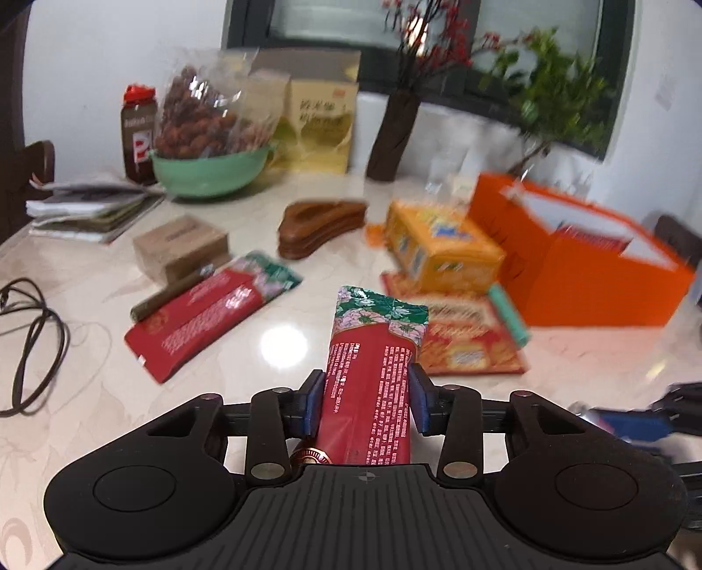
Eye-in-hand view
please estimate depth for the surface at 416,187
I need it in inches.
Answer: The surface at 416,187 sits about 21.8in away.
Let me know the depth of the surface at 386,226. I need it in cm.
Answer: I'd estimate 35.5cm.
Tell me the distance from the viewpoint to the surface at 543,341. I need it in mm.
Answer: The surface at 543,341 sits about 269mm away.
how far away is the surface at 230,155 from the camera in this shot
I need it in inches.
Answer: About 14.2in.
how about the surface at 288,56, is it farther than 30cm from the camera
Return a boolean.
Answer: True
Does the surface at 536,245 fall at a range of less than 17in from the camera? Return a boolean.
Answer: True
